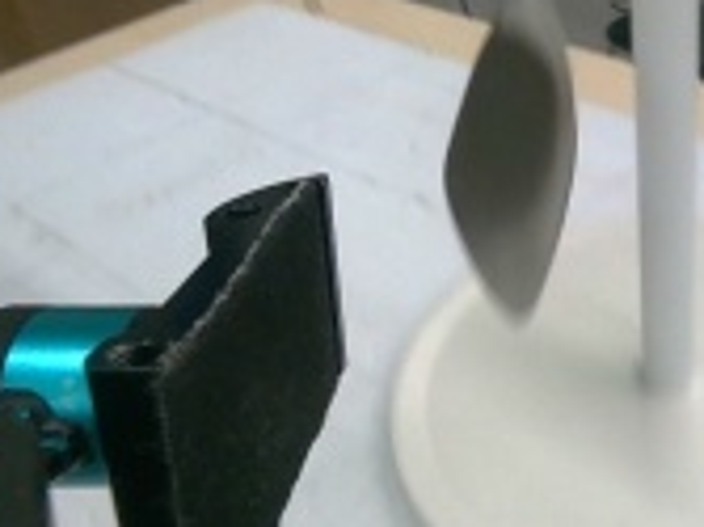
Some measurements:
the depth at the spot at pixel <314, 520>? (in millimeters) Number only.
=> 333
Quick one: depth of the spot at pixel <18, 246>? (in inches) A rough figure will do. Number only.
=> 20
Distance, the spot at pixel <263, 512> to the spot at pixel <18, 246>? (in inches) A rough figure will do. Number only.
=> 18
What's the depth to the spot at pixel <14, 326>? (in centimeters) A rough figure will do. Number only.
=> 9
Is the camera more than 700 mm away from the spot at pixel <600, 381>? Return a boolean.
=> False
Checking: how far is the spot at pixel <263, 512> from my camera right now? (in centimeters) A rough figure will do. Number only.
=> 9
